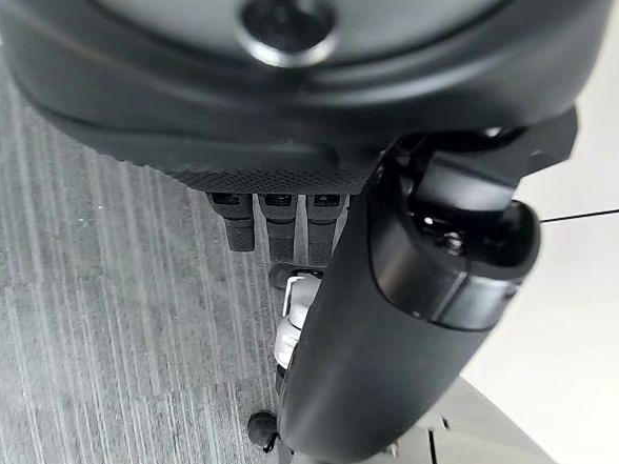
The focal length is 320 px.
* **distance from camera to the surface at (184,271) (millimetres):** 561
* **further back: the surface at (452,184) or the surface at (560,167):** surface at (560,167)
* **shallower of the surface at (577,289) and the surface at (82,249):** surface at (577,289)
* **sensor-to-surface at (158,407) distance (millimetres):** 576
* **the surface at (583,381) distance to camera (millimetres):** 361
